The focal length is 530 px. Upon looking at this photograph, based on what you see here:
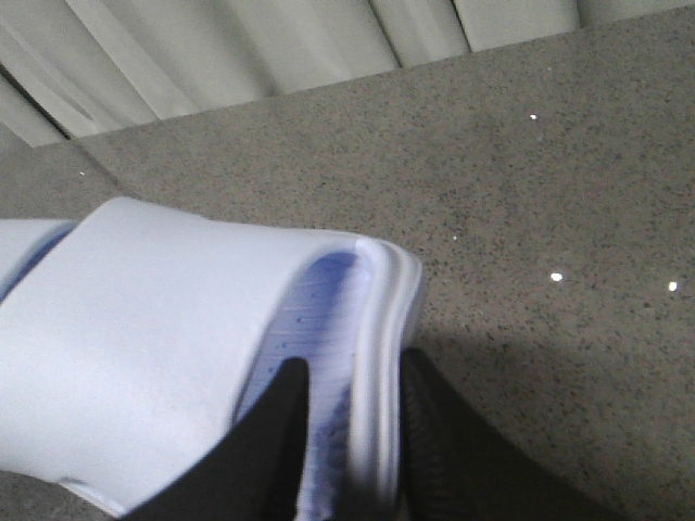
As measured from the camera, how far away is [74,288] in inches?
5.82

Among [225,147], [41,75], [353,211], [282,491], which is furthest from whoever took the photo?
[41,75]

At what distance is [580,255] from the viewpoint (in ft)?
1.014

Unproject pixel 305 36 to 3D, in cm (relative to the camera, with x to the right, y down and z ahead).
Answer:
(-4.7, -22.0, 55.3)

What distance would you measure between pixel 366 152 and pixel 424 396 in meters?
0.392

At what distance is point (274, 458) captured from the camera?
0.254 ft

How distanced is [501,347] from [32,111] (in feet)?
2.724

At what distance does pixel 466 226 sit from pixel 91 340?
27.2cm

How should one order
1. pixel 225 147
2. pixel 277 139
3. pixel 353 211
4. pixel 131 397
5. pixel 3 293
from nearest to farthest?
pixel 131 397, pixel 3 293, pixel 353 211, pixel 277 139, pixel 225 147

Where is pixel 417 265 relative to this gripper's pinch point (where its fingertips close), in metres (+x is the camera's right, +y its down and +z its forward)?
(0.016, -0.028, 0.014)

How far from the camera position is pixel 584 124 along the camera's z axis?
1.230 ft

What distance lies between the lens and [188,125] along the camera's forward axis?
0.679 meters

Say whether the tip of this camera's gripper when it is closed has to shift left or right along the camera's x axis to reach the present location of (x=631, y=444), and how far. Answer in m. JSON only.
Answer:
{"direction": "right", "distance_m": 0.123}

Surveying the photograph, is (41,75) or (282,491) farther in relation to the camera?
(41,75)

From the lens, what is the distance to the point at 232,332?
128 millimetres

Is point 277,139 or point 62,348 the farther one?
point 277,139

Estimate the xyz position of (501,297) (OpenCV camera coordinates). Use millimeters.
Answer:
(88, 29, 314)

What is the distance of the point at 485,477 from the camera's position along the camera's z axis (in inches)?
2.72

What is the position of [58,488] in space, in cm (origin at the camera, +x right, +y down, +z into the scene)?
(-20.3, 16.6, 37.1)

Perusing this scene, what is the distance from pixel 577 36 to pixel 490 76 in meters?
0.074

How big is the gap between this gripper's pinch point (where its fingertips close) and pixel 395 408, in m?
0.015

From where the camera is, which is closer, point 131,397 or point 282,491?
point 282,491

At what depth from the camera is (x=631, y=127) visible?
0.355 meters

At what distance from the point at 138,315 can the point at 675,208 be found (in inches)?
11.49

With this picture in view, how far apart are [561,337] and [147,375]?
22.5 centimetres

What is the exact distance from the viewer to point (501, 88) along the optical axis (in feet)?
1.455

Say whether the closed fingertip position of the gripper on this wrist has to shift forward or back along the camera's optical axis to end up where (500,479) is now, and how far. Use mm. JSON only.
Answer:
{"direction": "back", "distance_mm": 49}
